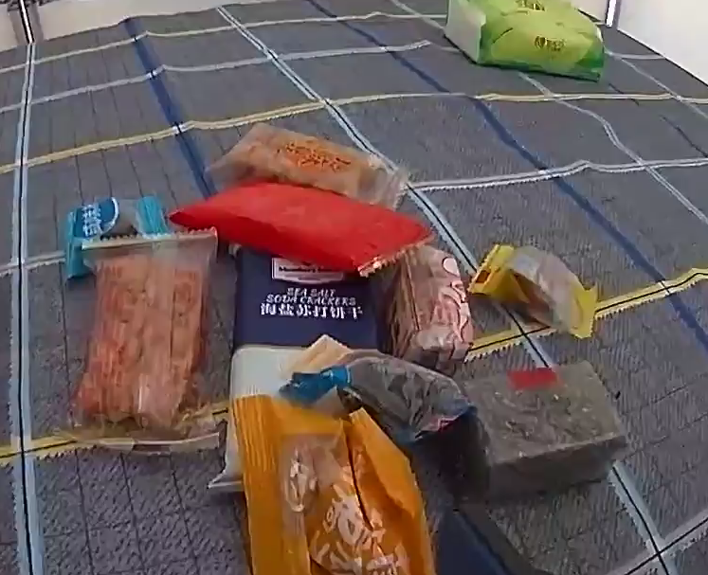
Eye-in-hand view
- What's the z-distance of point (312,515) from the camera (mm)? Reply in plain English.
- 145 mm, roughly.
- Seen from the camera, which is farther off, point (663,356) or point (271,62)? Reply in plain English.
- Point (271,62), I'd say.
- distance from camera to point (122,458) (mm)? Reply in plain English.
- Maybe 183 mm.
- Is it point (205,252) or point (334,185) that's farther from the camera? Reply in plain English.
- Farther: point (334,185)
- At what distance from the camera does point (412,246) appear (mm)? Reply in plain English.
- I'd estimate 234 mm.
